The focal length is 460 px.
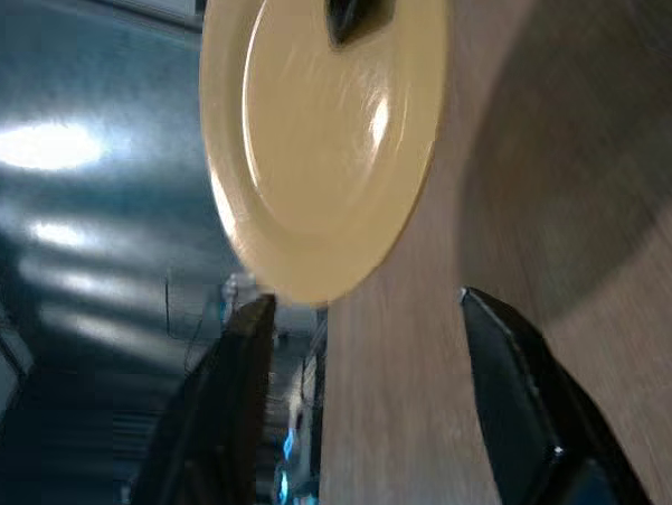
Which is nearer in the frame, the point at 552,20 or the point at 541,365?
the point at 541,365

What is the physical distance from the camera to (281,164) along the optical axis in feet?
0.804

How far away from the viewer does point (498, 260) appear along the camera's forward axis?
25.5cm

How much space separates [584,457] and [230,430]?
55mm

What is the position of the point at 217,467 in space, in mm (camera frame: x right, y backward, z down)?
(-20, -79, 37)

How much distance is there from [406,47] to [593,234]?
11.5 centimetres

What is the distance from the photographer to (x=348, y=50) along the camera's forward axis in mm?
191

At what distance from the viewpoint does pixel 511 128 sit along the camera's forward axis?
0.890 ft

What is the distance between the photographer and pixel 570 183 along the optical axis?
217mm

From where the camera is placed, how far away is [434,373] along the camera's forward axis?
1.014 feet

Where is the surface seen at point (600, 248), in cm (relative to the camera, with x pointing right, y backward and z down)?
(11.2, -19.3, -0.2)

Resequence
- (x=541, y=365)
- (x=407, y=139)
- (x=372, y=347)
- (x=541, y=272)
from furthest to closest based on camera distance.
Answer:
1. (x=372, y=347)
2. (x=541, y=272)
3. (x=407, y=139)
4. (x=541, y=365)

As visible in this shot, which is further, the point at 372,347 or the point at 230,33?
the point at 372,347

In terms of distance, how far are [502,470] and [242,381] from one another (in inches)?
2.00

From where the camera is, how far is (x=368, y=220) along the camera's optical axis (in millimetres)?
180

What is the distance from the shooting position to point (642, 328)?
0.169m

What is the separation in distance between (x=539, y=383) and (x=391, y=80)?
12.6 cm

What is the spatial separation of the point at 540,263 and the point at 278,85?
0.161 metres

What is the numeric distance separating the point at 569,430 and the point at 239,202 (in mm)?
229

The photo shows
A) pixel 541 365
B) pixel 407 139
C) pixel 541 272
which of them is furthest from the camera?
pixel 541 272

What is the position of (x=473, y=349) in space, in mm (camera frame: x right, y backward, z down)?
(31, -104, 22)

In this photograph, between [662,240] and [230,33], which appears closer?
[662,240]

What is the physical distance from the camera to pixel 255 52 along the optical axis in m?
0.259
